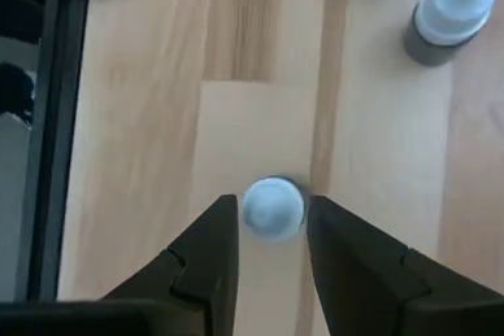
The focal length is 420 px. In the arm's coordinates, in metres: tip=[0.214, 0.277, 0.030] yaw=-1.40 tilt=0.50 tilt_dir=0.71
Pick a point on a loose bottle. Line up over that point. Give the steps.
Loose bottle: at (273, 207)
Going straight down, the gripper lands at: (285, 203)
Error right in the picture ≈ -0.003 m
Error up in the picture ≈ -0.001 m
Picture right, in the arm's axes = (cos(yaw), sin(yaw)) = (cos(-1.40), sin(-1.40)) = (0.170, -0.985)
Picture up, in the arm's axes = (-sin(yaw), cos(yaw)) = (0.985, 0.170)
Move = error right * picture right + error up * picture up = -0.003 * (0.170, -0.985) + (-0.001) * (0.985, 0.170) = (-0.001, 0.003) m
Target = tip + move = (0.214, 0.277) + (-0.001, 0.003) = (0.213, 0.280) m
Distance to move = sqrt((-0.001)^2 + 0.003^2) = 0.003 m
Already lined up (within 0.02 m)? 0.003 < 0.02, so yes
